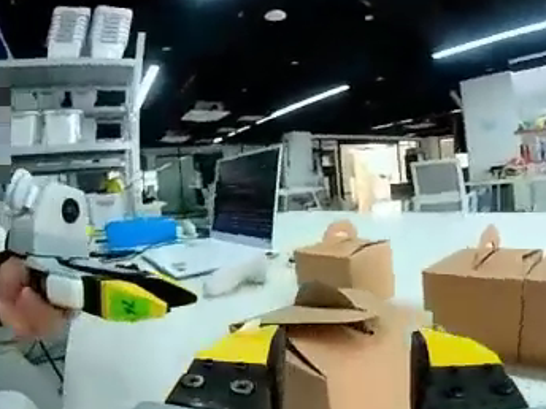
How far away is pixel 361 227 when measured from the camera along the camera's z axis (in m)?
1.098

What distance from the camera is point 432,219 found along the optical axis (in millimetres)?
1056

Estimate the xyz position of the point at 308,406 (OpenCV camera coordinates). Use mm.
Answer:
(13, 109, 156)

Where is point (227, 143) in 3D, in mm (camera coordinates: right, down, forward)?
(-841, -1088, 6000)

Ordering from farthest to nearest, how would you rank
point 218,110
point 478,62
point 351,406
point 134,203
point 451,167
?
1. point 218,110
2. point 478,62
3. point 451,167
4. point 134,203
5. point 351,406

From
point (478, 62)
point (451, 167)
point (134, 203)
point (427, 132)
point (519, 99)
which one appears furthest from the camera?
point (427, 132)

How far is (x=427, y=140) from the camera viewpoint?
5.016 m

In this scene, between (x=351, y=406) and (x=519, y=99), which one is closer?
(x=351, y=406)

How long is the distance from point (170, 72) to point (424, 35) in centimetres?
347.8

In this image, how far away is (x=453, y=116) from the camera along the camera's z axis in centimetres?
486.1

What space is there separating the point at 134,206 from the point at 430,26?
348.9 cm

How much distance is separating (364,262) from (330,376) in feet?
0.870

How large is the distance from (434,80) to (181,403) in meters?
5.539

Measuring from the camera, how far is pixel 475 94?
420.3 centimetres

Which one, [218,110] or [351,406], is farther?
[218,110]

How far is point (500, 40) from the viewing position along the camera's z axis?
3.163 metres

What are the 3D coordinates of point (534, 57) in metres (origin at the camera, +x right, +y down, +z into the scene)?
(3.699, -2.129, 3.408)

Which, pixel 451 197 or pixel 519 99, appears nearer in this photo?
pixel 451 197

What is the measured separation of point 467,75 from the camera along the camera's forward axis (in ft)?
14.283

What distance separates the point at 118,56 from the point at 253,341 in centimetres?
253.0

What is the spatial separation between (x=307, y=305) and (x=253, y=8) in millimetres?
3447

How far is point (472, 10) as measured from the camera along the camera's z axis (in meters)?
2.578

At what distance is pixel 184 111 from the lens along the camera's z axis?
556.3 cm
